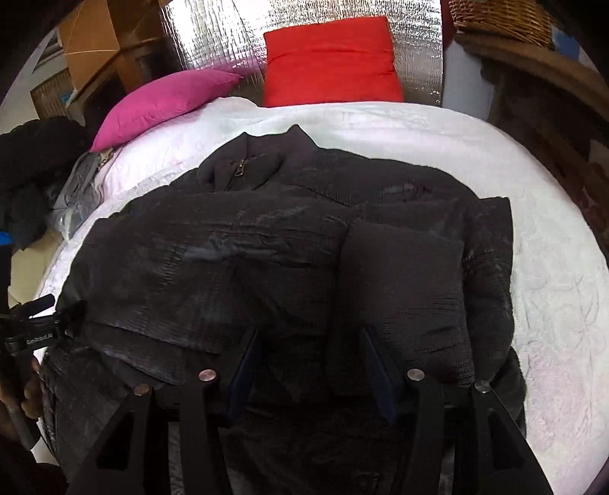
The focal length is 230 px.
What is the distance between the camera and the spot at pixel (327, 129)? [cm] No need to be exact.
33 cm
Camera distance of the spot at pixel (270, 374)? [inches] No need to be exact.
4 in
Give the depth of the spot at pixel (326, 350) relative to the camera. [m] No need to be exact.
0.11 m
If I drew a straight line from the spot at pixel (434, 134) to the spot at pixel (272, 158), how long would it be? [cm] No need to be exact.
27 cm
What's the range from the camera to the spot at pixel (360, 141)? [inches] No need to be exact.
12 in
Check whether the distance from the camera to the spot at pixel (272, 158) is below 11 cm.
no
